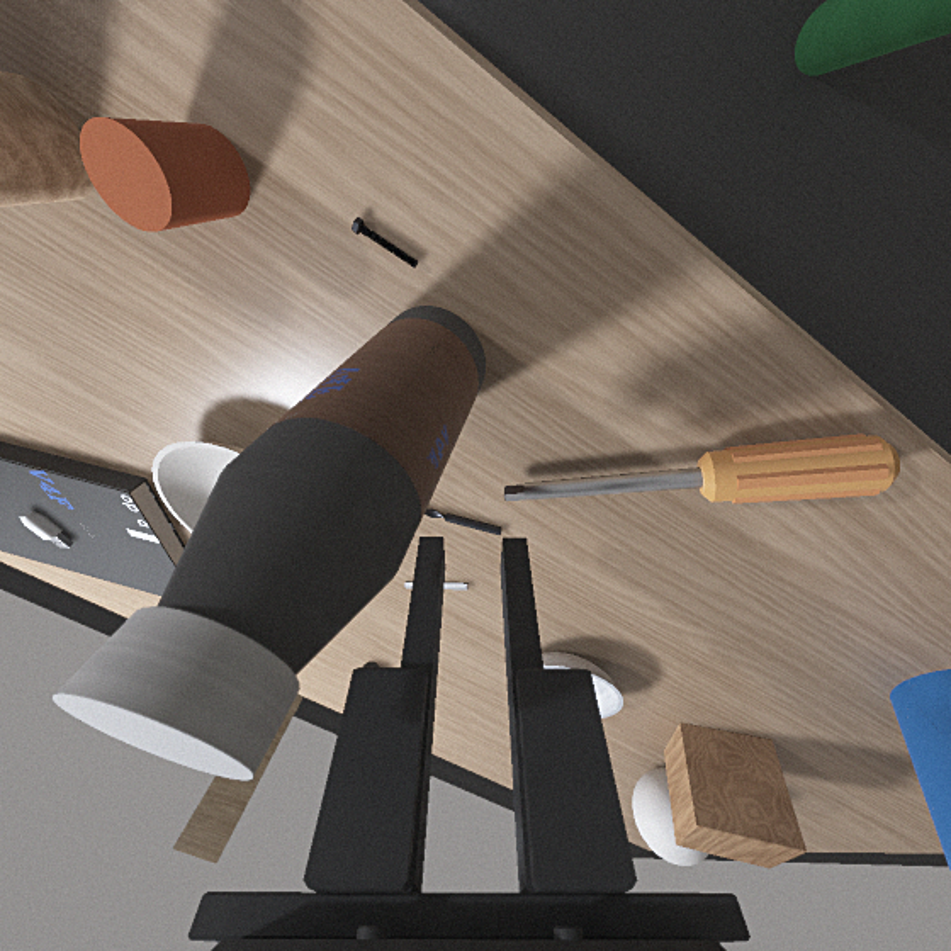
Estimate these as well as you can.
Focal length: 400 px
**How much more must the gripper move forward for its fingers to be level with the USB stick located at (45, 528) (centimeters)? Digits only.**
10.4

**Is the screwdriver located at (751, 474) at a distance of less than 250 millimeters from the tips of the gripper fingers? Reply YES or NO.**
YES.

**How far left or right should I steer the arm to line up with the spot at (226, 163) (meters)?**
0.079 to the left

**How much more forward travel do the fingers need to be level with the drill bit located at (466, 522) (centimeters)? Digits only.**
5.3

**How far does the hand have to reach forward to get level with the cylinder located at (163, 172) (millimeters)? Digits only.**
39

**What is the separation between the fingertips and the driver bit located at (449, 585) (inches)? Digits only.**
4.7

